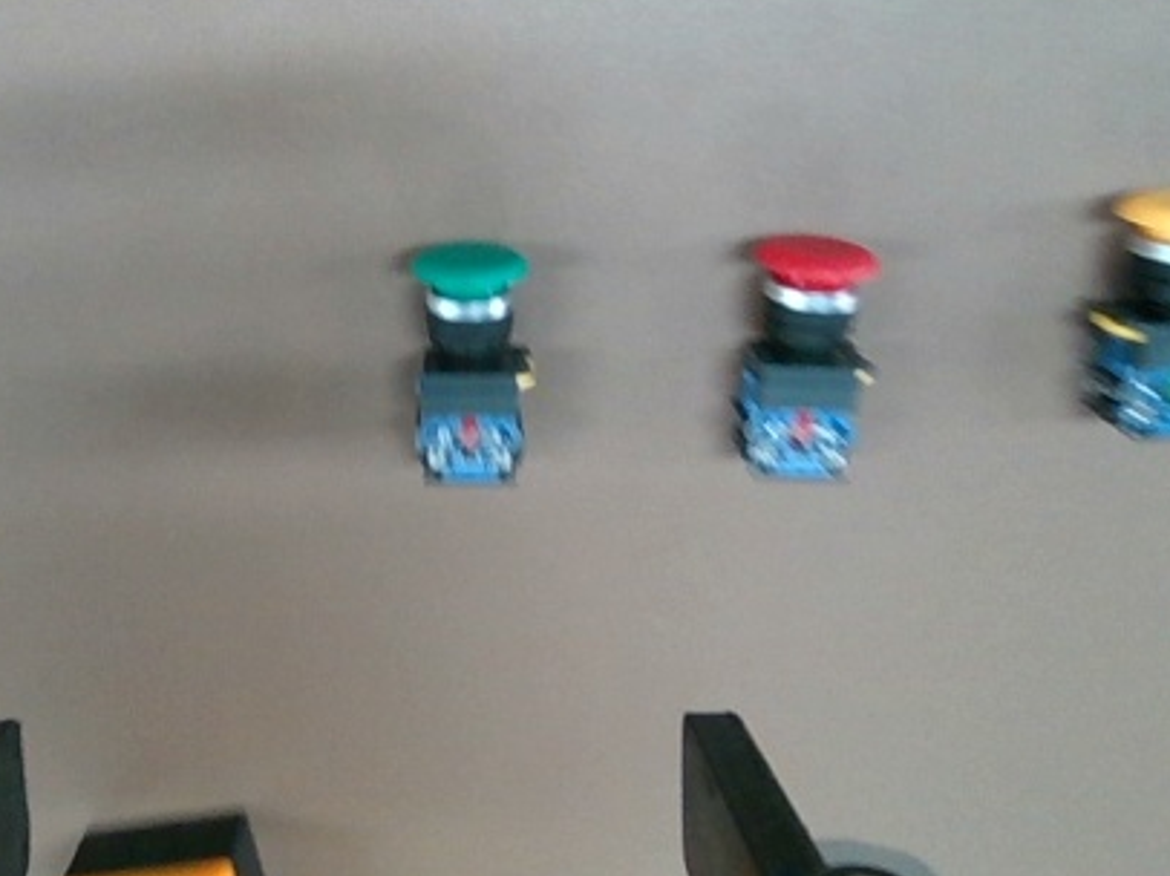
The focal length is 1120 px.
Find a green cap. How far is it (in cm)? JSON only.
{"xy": [468, 269], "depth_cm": 36.3}
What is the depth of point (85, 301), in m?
0.394
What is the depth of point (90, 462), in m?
0.411
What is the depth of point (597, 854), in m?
0.450
